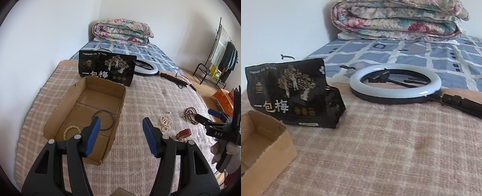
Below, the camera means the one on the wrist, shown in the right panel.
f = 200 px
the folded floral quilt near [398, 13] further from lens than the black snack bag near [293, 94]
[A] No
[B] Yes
B

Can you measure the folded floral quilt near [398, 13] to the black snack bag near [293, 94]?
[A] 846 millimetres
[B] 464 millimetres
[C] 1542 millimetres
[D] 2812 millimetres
A

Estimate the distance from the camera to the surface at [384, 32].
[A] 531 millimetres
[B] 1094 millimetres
B

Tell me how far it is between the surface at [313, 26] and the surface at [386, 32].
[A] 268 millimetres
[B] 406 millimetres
B

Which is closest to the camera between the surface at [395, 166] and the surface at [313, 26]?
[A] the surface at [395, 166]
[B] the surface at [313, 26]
A

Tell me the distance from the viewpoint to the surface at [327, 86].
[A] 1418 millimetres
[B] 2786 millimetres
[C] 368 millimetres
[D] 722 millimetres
C

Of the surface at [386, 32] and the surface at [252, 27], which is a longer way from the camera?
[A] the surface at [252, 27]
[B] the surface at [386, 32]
B

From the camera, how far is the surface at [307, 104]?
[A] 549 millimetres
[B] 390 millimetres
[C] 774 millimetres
B

